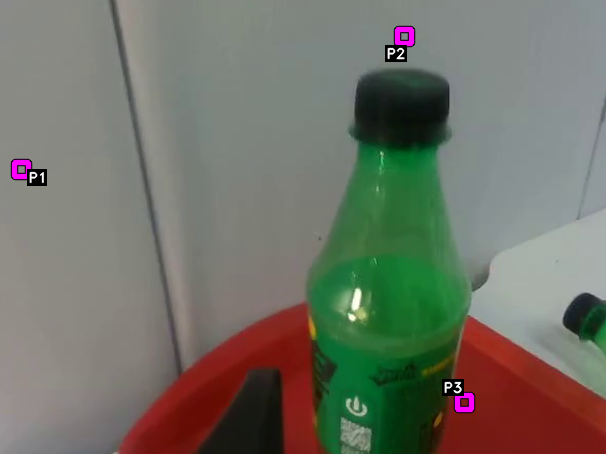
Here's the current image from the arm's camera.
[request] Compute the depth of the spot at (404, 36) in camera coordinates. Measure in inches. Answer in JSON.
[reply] {"answer_in": 15.2}
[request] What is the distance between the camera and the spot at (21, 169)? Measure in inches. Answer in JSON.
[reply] {"answer_in": 11.8}
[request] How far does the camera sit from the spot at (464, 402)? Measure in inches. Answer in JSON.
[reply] {"answer_in": 15.7}
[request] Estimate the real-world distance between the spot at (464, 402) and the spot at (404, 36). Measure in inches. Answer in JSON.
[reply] {"answer_in": 9.0}
